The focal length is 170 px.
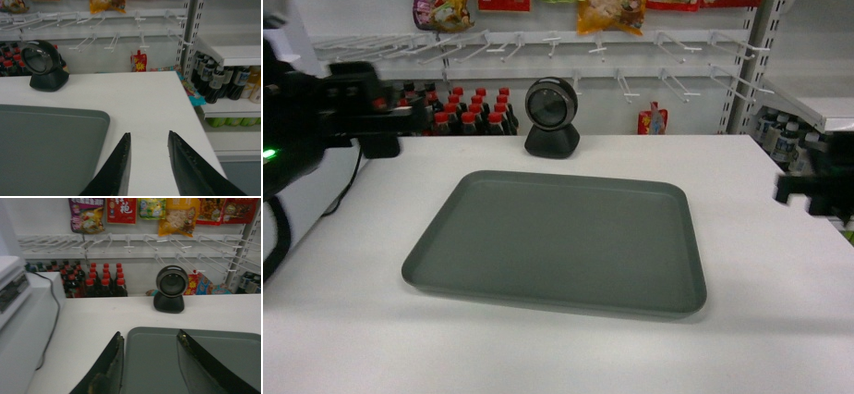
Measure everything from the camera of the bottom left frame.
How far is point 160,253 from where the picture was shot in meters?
0.935

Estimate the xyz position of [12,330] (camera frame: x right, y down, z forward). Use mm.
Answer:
(-201, 50, 267)

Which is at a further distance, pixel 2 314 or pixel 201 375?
pixel 2 314

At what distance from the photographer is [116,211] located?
78.1 centimetres

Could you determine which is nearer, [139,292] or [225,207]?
[225,207]

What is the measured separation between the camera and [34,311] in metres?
0.320

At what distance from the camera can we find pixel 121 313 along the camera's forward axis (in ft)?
1.608

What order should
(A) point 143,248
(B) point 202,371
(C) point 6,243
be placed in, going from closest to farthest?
1. (B) point 202,371
2. (C) point 6,243
3. (A) point 143,248

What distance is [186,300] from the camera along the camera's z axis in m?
0.552

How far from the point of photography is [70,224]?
793 millimetres

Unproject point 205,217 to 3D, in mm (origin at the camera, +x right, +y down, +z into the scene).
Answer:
(360, -420, 832)

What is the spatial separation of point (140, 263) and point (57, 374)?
763mm

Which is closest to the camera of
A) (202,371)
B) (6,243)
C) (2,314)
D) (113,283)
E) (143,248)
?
(202,371)

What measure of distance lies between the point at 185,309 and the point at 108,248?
57.8cm

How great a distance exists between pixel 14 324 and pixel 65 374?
134 mm

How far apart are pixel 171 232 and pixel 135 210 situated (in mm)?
212

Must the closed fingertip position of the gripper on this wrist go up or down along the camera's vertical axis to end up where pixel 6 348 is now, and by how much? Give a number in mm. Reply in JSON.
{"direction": "down", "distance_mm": 50}

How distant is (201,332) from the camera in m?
0.415

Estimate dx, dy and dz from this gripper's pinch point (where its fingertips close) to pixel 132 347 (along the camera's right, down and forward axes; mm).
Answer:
(-15, 88, 279)

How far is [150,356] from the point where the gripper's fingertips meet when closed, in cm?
27.9

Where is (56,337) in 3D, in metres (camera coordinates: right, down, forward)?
(-0.192, 0.093, 0.399)

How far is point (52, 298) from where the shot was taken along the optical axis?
40.4cm

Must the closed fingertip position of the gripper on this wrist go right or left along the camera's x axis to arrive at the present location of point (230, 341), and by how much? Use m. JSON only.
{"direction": "right", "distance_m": 0.227}

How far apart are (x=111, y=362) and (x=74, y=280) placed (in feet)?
2.655

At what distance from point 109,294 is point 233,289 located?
87.9 centimetres

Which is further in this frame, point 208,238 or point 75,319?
point 208,238

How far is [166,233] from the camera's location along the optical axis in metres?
0.861
